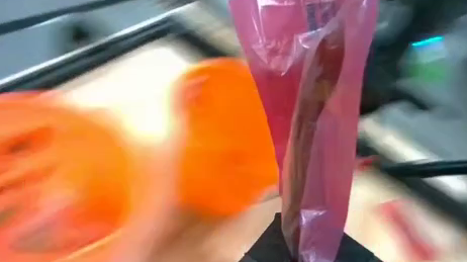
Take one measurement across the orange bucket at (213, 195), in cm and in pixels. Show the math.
Physical size: about 17.9 cm
Edges: (222, 58), (229, 214)
Size in pixels = sqrt((229 - 222)^2 + (214 - 58)^2) = 156 px
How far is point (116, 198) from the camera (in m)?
0.294
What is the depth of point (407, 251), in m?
0.534
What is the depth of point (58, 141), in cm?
28.7
